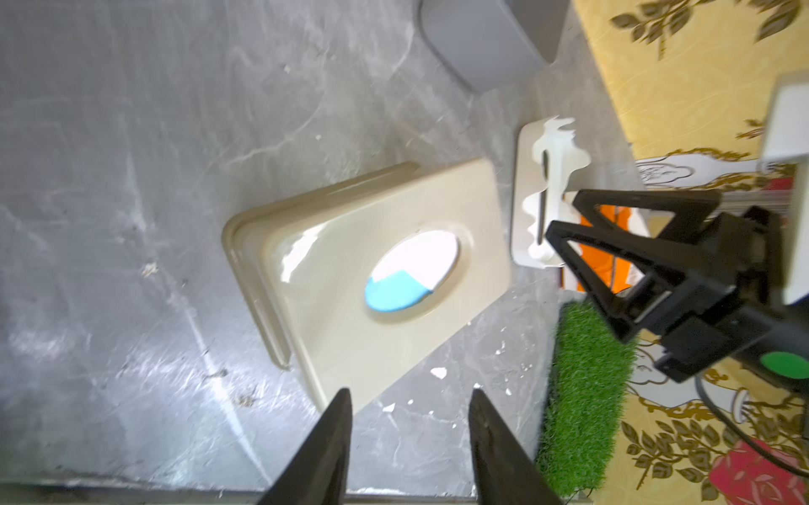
### How far do I shift left or right to line up with the grey bin at (495, 39) (inches)?
3.1 in right

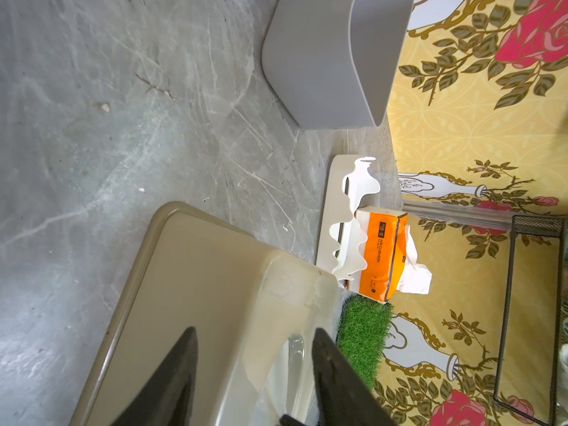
### How far do I shift left or right to line up with the grey bin at (331, 50) (inches)?
2.4 in right

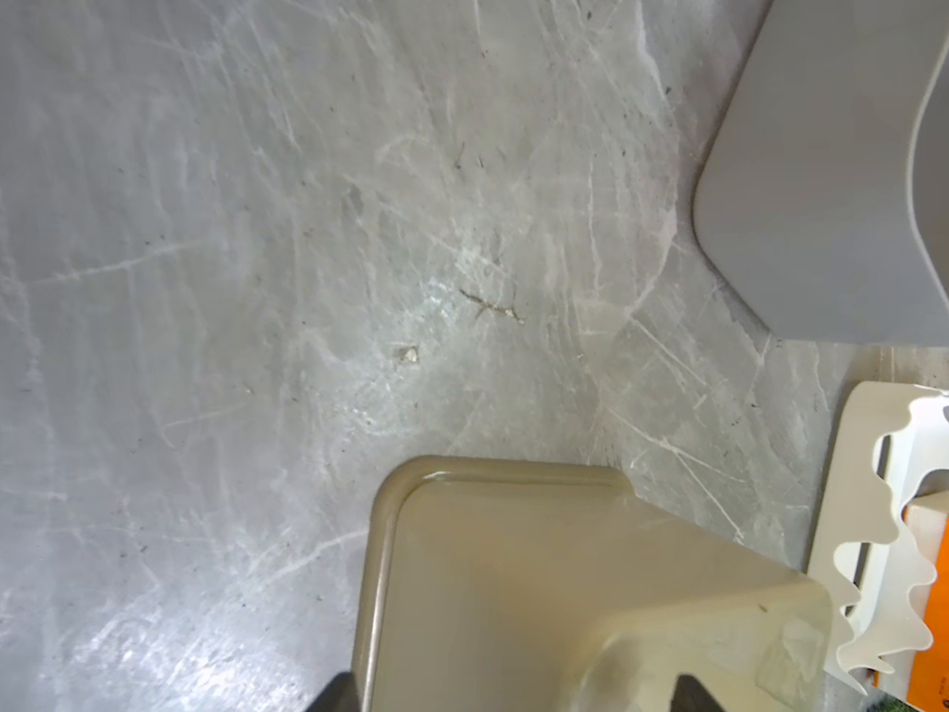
### How far do I shift left or right to line up with the grey bin at (876, 177) (inches)?
4.8 in right

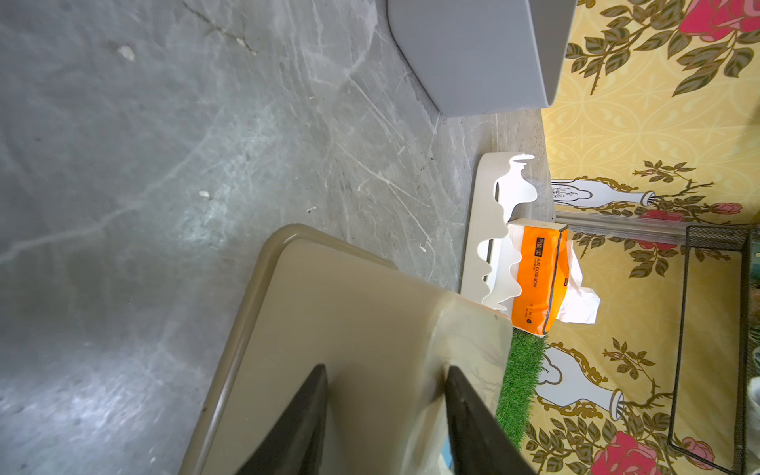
### How far do I shift left or right to line up with the grey bin at (484, 50) (inches)?
2.5 in right

